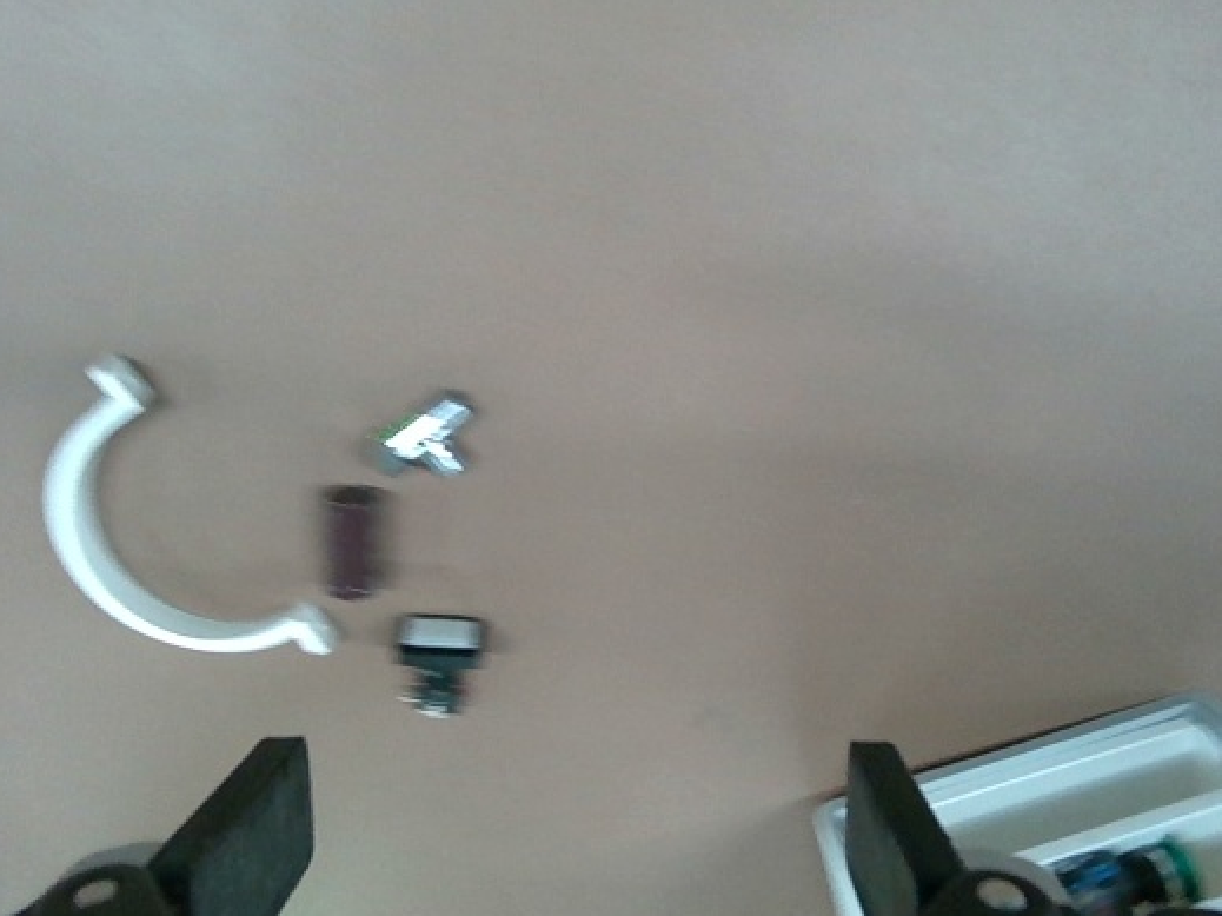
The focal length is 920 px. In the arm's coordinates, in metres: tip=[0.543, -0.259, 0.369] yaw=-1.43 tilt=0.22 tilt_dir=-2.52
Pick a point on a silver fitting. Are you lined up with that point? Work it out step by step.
Silver fitting: pixel (429, 434)
Going straight down, the gripper lands at: (549, 375)
Error right in the picture ≈ -0.068 m
Error up in the picture ≈ -0.028 m
Picture right, in the arm's axes = (cos(yaw), sin(yaw)) = (cos(-1.43), sin(-1.43)) = (0.140, -0.990)
Picture up, in the arm's axes = (-sin(yaw), cos(yaw)) = (0.990, 0.140)
Move = error right × picture right + error up × picture up = -0.068 × (0.140, -0.990) + (-0.028) × (0.990, 0.140) = (-0.037, 0.063) m
Goal = tip + move = (0.543, -0.259) + (-0.037, 0.063) = (0.506, -0.196) m
Length of the move = √((-0.037)² + 0.063²) = 0.073 m
Lined up (within 0.02 m)? 0.073 ≥ 0.02, so no
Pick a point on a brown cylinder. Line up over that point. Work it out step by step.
Brown cylinder: pixel (356, 542)
Going straight down, the gripper lands at: (549, 375)
Error right in the picture ≈ -0.113 m
Error up in the picture ≈ -0.089 m
Picture right, in the arm's axes = (cos(yaw), sin(yaw)) = (cos(-1.43), sin(-1.43)) = (0.140, -0.990)
Picture up, in the arm's axes = (-sin(yaw), cos(yaw)) = (0.990, 0.140)
Move = error right × picture right + error up × picture up = -0.113 × (0.140, -0.990) + (-0.089) × (0.990, 0.140) = (-0.104, 0.099) m
Goal = tip + move = (0.543, -0.259) + (-0.104, 0.099) = (0.439, -0.160) m
Length of the move = √((-0.104)² + 0.099²) = 0.144 m
Already lined up (within 0.02 m)? 0.144 ≥ 0.02, so no
